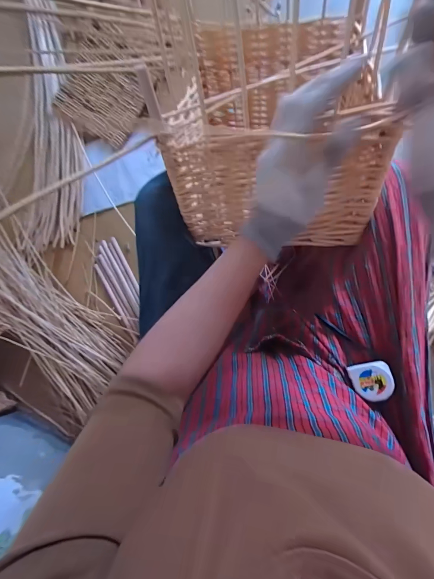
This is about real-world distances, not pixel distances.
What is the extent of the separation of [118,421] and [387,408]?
1.165 ft

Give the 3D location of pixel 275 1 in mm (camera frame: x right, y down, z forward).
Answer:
(170, -839, 845)

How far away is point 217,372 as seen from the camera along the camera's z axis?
43.6 cm

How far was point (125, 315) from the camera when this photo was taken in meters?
0.890

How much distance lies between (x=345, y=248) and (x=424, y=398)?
0.234 m

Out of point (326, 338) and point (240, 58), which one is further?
point (240, 58)

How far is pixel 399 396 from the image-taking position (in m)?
0.391

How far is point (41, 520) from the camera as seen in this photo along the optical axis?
0.629 feet

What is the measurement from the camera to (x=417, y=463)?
0.370m

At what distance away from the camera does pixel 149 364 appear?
0.301 m

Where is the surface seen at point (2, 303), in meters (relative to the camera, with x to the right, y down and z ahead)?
(-0.635, 0.041, 0.857)

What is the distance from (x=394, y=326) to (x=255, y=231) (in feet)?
0.837

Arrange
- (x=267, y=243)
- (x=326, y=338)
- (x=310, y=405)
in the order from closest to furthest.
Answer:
(x=267, y=243) < (x=310, y=405) < (x=326, y=338)

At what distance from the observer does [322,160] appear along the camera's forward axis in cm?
26.6

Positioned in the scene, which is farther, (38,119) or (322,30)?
(38,119)

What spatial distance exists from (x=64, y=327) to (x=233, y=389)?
664mm

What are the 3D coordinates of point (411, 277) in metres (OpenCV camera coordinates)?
(0.262, -0.016, 0.391)

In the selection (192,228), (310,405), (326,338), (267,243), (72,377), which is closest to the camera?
(267,243)

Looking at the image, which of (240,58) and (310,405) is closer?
(310,405)

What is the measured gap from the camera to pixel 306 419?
0.335 meters

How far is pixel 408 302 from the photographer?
0.387 metres

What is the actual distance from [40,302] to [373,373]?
90.1 cm

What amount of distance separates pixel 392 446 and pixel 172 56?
3.519 ft
